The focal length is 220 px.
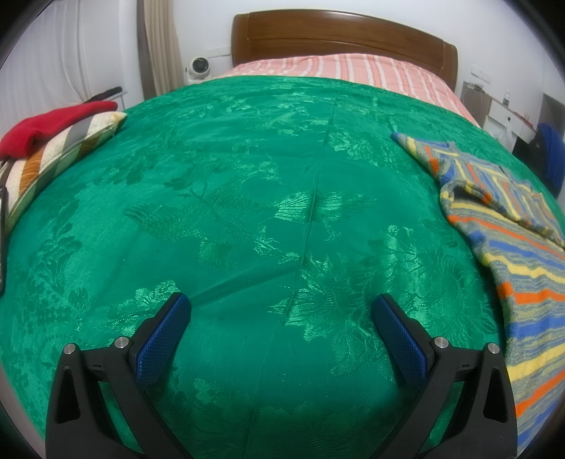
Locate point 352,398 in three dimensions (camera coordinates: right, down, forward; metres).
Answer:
(0.028, 0.064, 0.063)

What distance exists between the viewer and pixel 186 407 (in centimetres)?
5.9

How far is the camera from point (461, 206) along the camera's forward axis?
0.440 ft

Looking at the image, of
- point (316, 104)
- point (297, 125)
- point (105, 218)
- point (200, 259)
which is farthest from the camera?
point (316, 104)

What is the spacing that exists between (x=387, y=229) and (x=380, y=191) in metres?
0.043

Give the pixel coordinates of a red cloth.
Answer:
[49,123]

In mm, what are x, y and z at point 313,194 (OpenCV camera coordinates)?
(22, -28, 149)

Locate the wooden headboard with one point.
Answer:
[338, 38]

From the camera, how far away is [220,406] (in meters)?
0.061

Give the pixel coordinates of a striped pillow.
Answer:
(53, 155)

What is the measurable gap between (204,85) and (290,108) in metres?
0.558

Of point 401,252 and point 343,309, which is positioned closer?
point 343,309

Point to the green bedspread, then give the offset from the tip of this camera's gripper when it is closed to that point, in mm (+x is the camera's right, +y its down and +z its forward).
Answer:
(247, 211), offset (-21, -49, 5)

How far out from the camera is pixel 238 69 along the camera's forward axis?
4.065 ft

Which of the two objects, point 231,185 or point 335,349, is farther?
point 231,185

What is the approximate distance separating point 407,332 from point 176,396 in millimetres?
94

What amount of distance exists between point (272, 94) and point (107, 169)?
1.225ft

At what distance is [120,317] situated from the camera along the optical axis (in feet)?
0.268

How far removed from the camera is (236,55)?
4.287 feet

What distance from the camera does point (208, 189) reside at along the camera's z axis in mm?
153

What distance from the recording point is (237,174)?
166 mm
